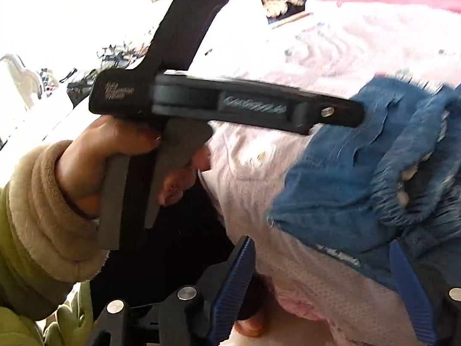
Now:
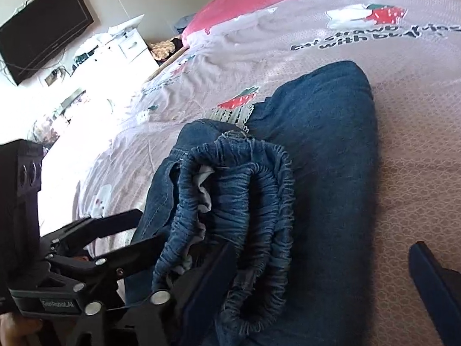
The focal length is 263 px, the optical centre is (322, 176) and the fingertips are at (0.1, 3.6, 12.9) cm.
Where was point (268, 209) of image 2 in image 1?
out of view
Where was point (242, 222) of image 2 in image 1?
out of view
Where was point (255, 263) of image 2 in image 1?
out of view
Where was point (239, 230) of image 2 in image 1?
[459, 160]
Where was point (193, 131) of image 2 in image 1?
[392, 83]
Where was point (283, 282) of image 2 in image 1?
out of view
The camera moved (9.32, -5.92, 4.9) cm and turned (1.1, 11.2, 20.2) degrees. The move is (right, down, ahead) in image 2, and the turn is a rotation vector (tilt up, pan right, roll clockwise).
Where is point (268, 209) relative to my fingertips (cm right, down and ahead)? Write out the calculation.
Same point in image 1: out of view, so can't triangulate
Estimated depth ≈ 12.4 cm
Right of the camera = (x − centre x) × depth / focal length = (268 − 322) × 12.4 / 263 = -2.5 cm
Down from the camera = (y − centre y) × depth / focal length = (209 − 176) × 12.4 / 263 = 1.6 cm
From the fingertips = (right, down, depth) − fingertips = (-2.5, 1.6, 12.4) − (0.1, 3.6, 12.9) = (-2.6, -2.0, -0.5) cm
Between the fingers? no
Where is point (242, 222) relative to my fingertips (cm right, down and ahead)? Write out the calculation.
Same point in image 1: out of view, so can't triangulate
Estimated depth ≈ 12.1 cm
Right of the camera = (x − centre x) × depth / focal length = (242 − 322) × 12.1 / 263 = -3.7 cm
Down from the camera = (y − centre y) × depth / focal length = (222 − 176) × 12.1 / 263 = 2.1 cm
From the fingertips = (right, down, depth) − fingertips = (-3.7, 2.1, 12.1) − (0.1, 3.6, 12.9) = (-3.8, -1.5, -0.8) cm
Between the fingers? maybe
